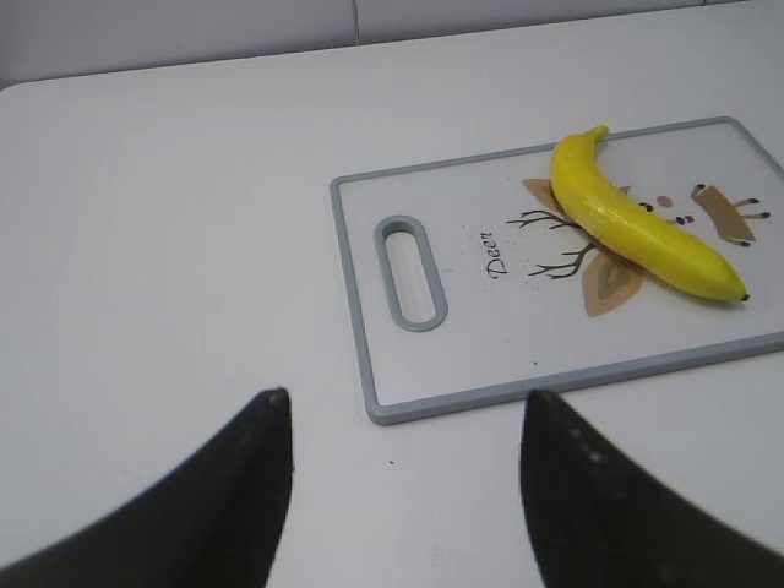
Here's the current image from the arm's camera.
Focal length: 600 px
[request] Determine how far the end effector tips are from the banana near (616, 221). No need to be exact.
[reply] ~34 cm
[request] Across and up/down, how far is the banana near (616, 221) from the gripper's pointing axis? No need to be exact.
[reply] right: 15 cm, then down: 4 cm
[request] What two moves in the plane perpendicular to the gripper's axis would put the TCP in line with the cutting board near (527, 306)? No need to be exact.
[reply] right: 9 cm, then down: 10 cm
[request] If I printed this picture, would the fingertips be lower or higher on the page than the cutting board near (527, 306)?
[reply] lower
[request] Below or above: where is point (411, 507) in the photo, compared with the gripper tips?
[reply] below
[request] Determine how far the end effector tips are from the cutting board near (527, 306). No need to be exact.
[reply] ~31 cm
